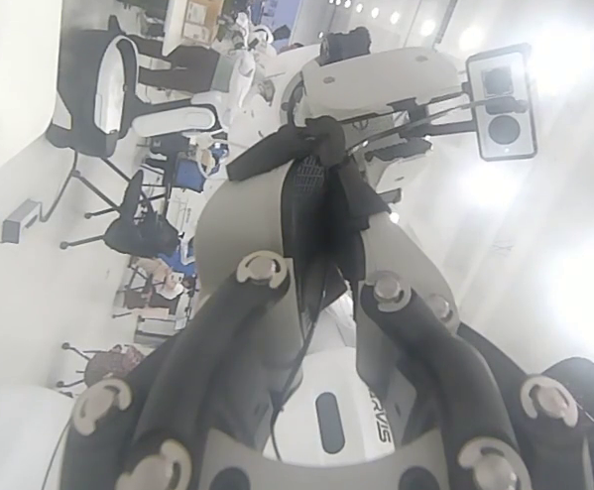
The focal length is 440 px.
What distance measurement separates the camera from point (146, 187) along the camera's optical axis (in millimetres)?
4055

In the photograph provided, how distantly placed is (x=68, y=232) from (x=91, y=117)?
1.326 m

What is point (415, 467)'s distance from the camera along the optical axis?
71 millimetres

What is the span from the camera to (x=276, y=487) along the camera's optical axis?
0.072 m

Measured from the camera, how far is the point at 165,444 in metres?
0.076

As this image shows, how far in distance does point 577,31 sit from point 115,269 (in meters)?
5.940

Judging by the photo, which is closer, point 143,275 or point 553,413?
point 553,413

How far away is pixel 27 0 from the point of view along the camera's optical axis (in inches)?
23.58

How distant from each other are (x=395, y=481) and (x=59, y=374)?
500.9cm

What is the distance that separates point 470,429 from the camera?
7.1cm

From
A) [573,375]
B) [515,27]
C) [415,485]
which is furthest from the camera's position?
[515,27]

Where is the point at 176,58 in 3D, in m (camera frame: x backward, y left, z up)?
(-2.556, 0.712, 1.135)

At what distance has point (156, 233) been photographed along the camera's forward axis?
389.2 centimetres

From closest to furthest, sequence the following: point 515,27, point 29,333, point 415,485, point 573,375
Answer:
point 415,485 → point 573,375 → point 29,333 → point 515,27

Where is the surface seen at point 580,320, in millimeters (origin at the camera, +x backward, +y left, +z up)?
(-4207, -2762, -695)

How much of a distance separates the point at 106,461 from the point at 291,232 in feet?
0.218

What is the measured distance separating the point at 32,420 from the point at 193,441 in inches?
21.00

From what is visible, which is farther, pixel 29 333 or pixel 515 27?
pixel 515 27

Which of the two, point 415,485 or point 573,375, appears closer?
point 415,485

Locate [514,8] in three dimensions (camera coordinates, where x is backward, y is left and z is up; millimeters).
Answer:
(-5084, -2830, 3087)

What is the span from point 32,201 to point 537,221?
4.600 m

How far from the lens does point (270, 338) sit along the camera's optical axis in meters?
0.098

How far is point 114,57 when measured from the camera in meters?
2.353
